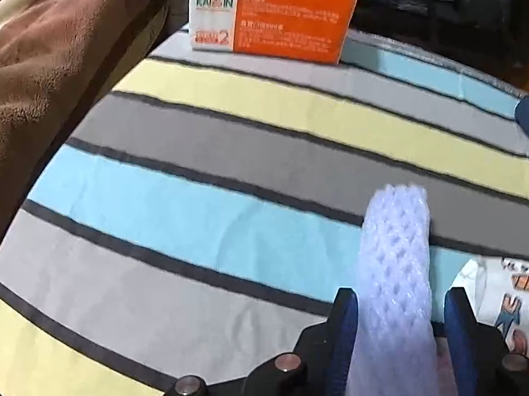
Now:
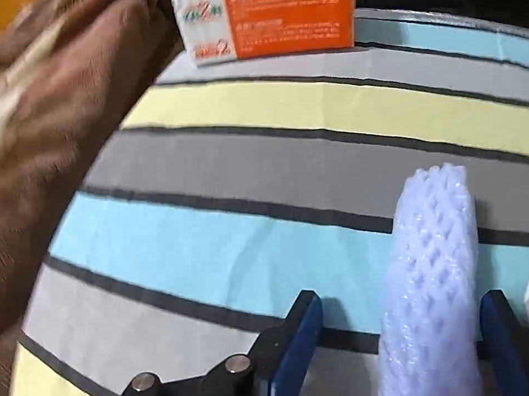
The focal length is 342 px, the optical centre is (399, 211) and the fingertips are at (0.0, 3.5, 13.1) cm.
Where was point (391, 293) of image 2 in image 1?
[363, 277]
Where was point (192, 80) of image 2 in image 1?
[188, 61]
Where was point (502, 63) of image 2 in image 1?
[460, 102]
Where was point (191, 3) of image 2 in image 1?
out of view
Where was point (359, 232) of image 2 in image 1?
[334, 223]
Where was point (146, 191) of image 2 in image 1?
[139, 155]
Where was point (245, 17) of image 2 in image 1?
[252, 16]
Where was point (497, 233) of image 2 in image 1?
[441, 239]
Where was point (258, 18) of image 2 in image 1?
[262, 19]
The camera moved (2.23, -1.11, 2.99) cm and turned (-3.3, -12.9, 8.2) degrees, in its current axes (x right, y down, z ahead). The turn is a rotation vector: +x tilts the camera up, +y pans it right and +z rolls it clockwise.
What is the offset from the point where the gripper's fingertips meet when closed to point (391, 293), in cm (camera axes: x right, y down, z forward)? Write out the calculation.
In image 1: (363, 277)
Lens distortion: small
Without the rotation = (363, 277) rotated by (3.3, 12.9, -8.2) degrees = (448, 256)
Disparity in x = 448 - 391 = 57 px
Pixels from centre = 448 - 399 = 49 px
Depth = (focal length × move right - pixels from centre × move ahead) / disparity = (342 × 2.23 - 49 × 2.99) / 57 = (762.66 - 146.51) / 57 = 616.15 / 57 = 10.8 cm
Right of the camera = (x - centre x) × depth / focal length = (391 - 399) × 10.8 / 342 = -0.3 cm
Down from the camera = (y - centre y) × depth / focal length = (293 - 211) × 10.8 / 342 = 2.6 cm
Offset = (right, down, depth) - fingertips = (-0.3, 2.6, 10.8) - (0.0, 3.5, 13.1) = (-0.3, -0.9, -2.3) cm
Between the fingers? maybe
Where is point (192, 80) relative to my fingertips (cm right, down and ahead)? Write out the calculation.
In image 1: (188, 61)
Lens distortion: too large to triangulate
Estimated depth ≈ 19.8 cm
Right of the camera ≈ -14.8 cm
Down from the camera ≈ -9.4 cm
Offset = (right, down, depth) - fingertips = (-14.8, -9.4, 19.8) - (0.0, 3.5, 13.1) = (-14.8, -12.9, 6.7) cm
Between the fingers? no
